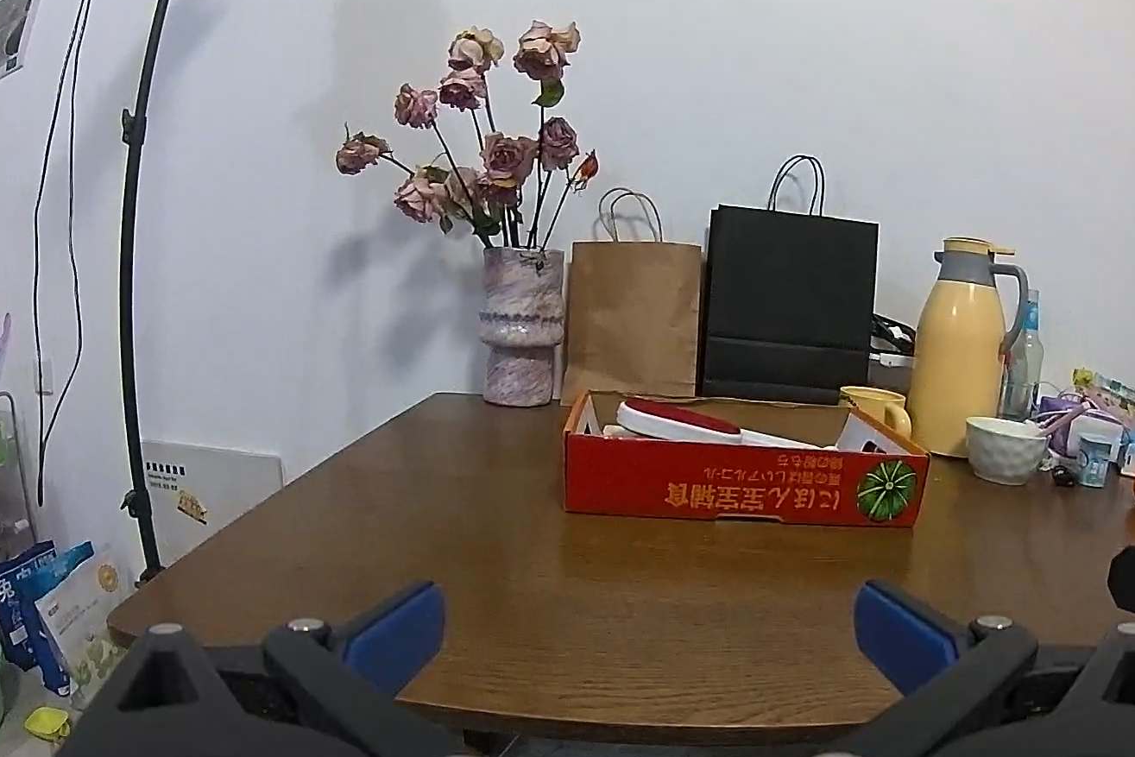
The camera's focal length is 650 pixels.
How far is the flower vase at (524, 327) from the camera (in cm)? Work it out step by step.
Physical span: about 12.5 cm
Edges: (481, 327), (563, 327)
Span in the image = 563 - 481 = 82 px
Depth = focal length * physical span / span in the image = 650 * 12.5 / 82 = 99.1 cm
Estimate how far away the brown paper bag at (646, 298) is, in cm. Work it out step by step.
Physical span: about 20.9 cm
Edges: (568, 294), (699, 302)
Span in the image = sqrt((699 - 568)^2 + (302 - 294)^2) = 131 px
Depth = focal length * physical span / span in the image = 650 * 20.9 / 131 = 103.7 cm
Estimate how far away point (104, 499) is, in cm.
112.6
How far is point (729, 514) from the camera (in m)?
0.56
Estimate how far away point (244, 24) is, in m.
0.91
